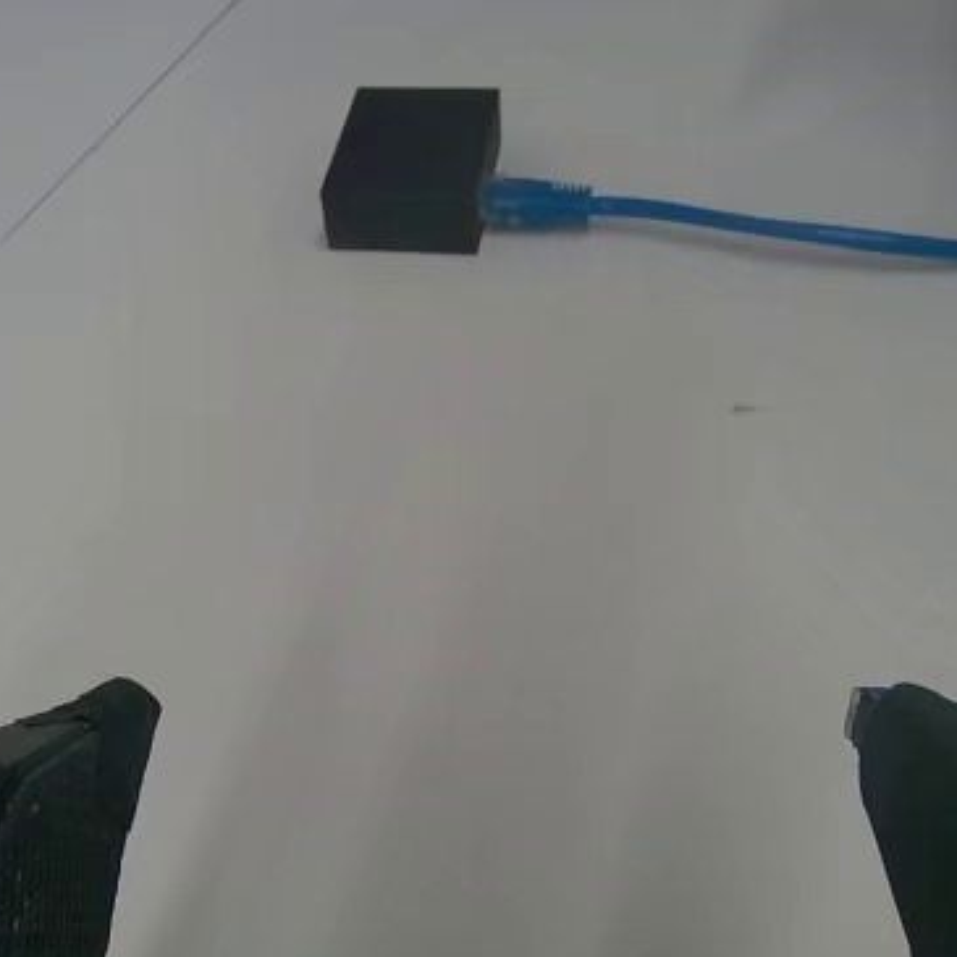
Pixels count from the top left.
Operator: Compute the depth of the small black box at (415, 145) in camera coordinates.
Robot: Roughly 10.8 inches.
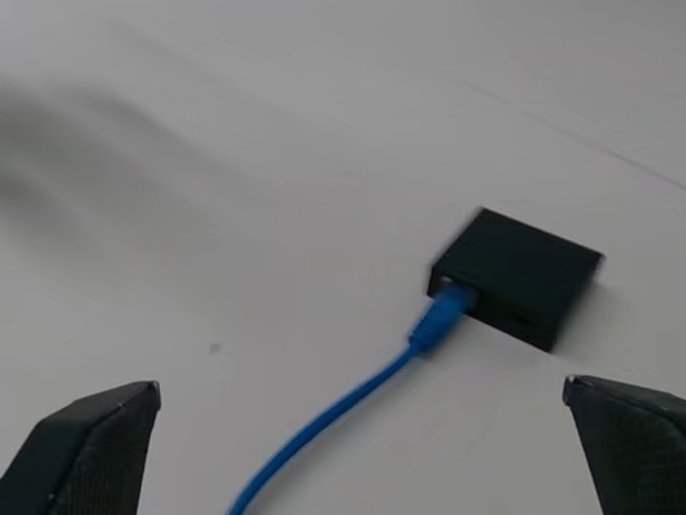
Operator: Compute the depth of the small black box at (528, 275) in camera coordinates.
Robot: Roughly 8.5 inches.
